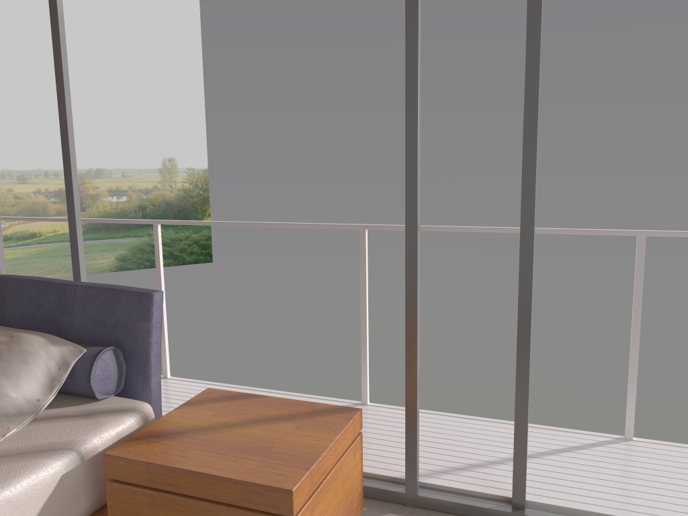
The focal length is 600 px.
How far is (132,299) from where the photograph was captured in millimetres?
2278

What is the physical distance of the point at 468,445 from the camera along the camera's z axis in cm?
283

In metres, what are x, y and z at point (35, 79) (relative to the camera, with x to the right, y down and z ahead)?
(-10.08, -5.84, 19.50)

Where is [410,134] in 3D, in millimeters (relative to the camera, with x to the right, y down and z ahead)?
(247, -463, 2226)

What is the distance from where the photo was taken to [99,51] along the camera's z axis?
66.7ft

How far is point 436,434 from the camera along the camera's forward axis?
295 centimetres

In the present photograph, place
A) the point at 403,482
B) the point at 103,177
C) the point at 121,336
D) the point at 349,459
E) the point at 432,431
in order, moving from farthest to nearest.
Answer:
1. the point at 103,177
2. the point at 432,431
3. the point at 403,482
4. the point at 121,336
5. the point at 349,459

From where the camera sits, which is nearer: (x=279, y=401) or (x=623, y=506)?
(x=279, y=401)

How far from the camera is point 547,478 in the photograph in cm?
253

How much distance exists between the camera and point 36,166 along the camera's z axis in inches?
781

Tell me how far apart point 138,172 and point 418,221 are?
68.5 feet

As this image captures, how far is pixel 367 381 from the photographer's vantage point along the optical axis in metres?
3.30

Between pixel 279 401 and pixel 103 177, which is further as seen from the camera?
pixel 103 177

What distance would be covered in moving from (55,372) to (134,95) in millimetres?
20929

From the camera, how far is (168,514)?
1718 millimetres

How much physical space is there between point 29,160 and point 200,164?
572cm

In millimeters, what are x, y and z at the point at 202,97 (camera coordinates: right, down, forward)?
(-5284, -6012, 22261)

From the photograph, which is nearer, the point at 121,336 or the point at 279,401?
the point at 279,401

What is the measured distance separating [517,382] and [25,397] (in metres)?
1.76

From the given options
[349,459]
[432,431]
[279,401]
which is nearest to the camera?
[349,459]

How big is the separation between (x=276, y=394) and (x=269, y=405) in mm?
1425

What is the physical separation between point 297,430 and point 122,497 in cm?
55

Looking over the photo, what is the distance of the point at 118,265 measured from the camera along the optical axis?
70.6ft
